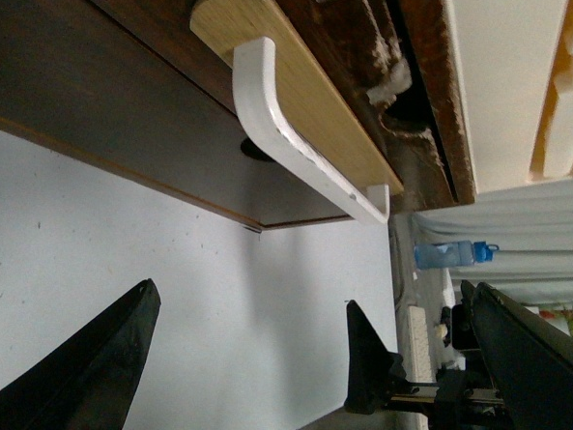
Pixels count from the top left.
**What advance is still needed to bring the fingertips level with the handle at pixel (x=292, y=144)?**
About 49 millimeters.

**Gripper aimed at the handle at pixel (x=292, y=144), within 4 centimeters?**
Yes.

